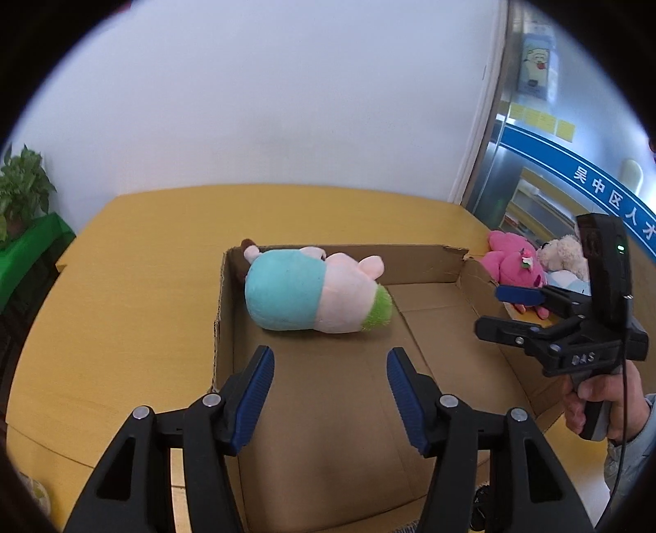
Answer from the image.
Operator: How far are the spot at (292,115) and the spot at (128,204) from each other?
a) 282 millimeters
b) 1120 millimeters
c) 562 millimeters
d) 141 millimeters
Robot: c
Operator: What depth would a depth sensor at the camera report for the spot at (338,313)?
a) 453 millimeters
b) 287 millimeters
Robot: b
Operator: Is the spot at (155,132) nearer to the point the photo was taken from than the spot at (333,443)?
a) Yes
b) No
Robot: b
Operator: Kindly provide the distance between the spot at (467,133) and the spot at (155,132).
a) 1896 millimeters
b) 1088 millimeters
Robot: b
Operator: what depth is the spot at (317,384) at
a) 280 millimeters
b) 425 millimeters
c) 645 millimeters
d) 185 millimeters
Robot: a
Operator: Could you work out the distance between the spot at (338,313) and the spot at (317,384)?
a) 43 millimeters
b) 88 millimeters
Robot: b
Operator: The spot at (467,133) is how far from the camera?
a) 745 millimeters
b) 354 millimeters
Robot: a
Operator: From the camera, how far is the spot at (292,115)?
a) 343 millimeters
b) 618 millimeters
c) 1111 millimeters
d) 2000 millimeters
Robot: b
